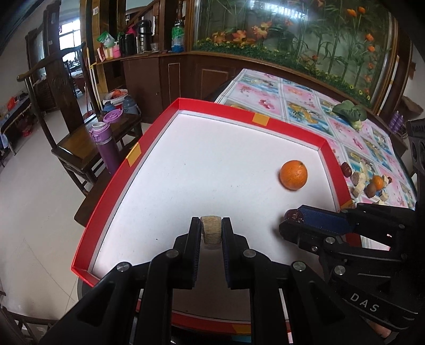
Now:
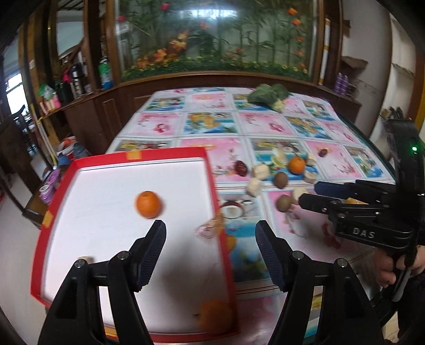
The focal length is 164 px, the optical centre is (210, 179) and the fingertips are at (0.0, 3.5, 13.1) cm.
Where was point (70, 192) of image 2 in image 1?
[164, 132]
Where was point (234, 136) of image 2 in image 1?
[332, 138]
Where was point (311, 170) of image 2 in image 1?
[385, 191]
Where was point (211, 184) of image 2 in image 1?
[340, 177]
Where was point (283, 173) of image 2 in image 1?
[373, 186]
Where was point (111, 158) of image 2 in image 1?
[230, 112]
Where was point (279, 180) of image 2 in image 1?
[371, 190]
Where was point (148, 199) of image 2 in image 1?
[301, 170]
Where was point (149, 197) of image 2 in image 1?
[303, 169]
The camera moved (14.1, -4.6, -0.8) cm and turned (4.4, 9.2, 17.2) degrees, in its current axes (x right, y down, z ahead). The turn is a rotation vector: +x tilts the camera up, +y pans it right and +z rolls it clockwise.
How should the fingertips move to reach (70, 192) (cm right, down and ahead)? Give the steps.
Same point in image 1: (164, 132)
Lens distortion: too large to triangulate
Estimated depth ≈ 21.2 cm
Right of the camera ≈ -25.0 cm
Down from the camera ≈ 2.4 cm
From the fingertips = (right, down, depth) - fingertips = (-25.0, 2.4, 21.2) - (0.0, 3.5, 13.1) = (-25.0, -1.1, 8.1) cm
Is that point where the fingertips would close? no
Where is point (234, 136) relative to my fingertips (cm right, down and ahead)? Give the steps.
Same point in image 1: (332, 138)
Lens distortion: too large to triangulate
Estimated depth ≈ 34.7 cm
Right of the camera ≈ 5.3 cm
Down from the camera ≈ -9.5 cm
From the fingertips = (right, down, depth) - fingertips = (5.3, -9.5, 34.7) - (0.0, 3.5, 13.1) = (5.3, -13.0, 21.6) cm
Is that point where the fingertips would close? no
